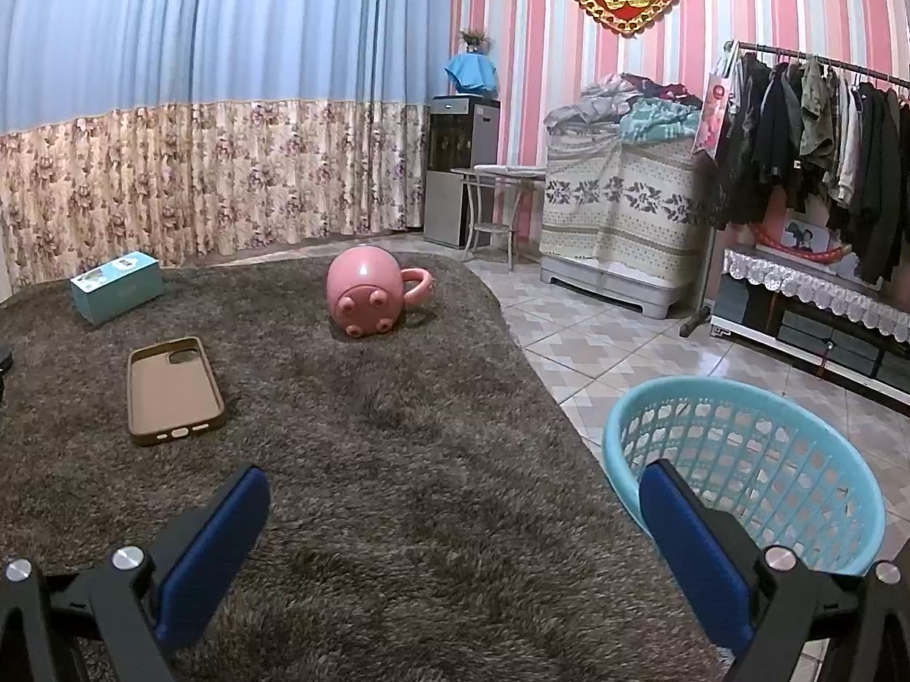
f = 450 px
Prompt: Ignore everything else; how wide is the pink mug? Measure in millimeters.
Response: 83

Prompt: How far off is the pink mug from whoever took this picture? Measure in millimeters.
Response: 408

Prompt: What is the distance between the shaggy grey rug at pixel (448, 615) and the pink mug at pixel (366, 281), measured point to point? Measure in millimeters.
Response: 301

